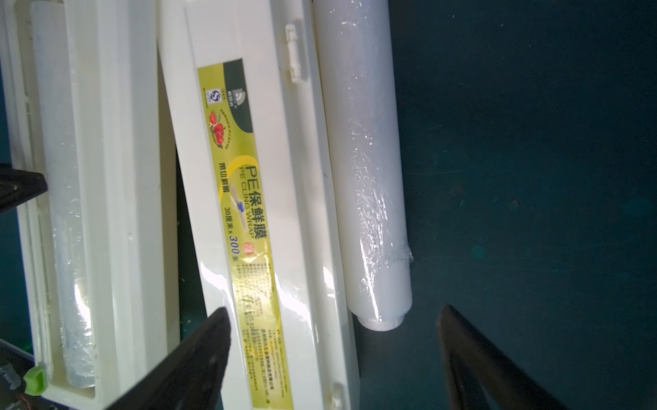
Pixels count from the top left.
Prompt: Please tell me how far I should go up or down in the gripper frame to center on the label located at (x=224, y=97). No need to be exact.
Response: 8 cm up

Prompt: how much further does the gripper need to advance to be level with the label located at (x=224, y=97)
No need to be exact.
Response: 8 cm

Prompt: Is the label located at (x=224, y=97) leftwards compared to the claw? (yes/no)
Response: yes

